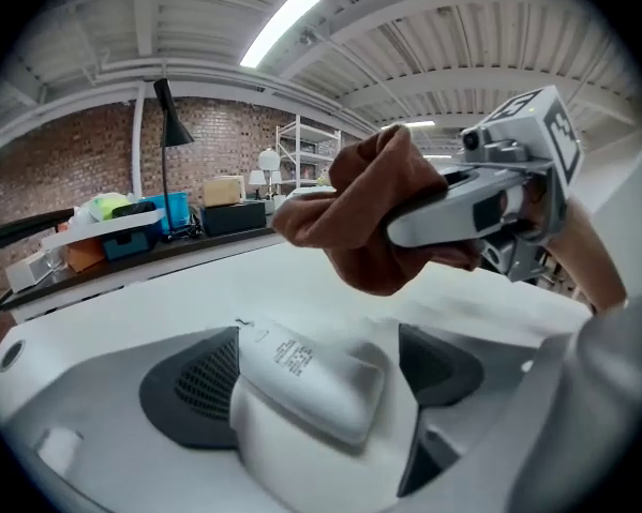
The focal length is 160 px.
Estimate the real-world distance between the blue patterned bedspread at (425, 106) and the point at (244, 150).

Blue patterned bedspread not found.

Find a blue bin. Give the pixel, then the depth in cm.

(177, 208), 54.0 centimetres

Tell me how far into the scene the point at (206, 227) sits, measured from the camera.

44.5 centimetres.

